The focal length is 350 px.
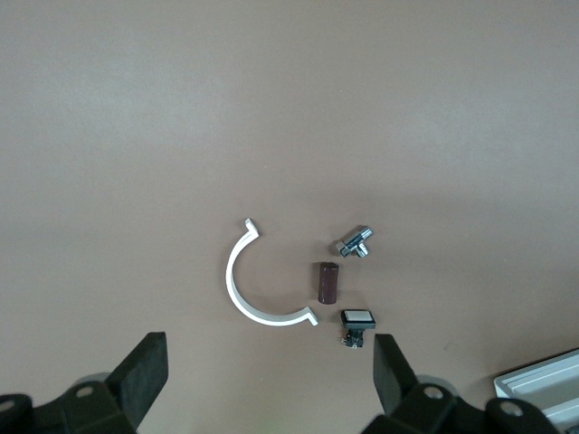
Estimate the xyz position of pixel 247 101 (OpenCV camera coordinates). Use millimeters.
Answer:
(-64, -171, 501)

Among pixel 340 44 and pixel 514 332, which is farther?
pixel 514 332

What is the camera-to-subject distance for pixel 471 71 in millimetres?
516

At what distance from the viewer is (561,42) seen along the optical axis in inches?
20.34

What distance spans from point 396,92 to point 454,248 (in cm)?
26.6

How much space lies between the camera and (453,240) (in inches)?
22.44

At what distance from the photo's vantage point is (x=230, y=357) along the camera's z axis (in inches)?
22.98

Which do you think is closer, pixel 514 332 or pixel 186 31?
pixel 186 31

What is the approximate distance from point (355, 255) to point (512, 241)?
0.267 m

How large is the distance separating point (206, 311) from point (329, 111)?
0.365 meters

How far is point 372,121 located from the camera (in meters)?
0.520

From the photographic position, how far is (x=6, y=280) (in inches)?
20.83

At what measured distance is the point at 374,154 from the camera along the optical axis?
20.90 inches

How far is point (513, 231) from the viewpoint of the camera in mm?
574

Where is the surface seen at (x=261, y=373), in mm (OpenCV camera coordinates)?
(-52, 261, 595)

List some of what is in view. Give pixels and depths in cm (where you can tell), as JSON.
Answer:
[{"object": "metal fitting", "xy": [353, 242], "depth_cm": 53.9}, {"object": "white half-ring", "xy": [234, 291]}, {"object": "brown cylinder", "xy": [327, 281], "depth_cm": 54.6}]

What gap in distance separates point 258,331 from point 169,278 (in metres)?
0.167

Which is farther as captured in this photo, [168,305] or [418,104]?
[168,305]
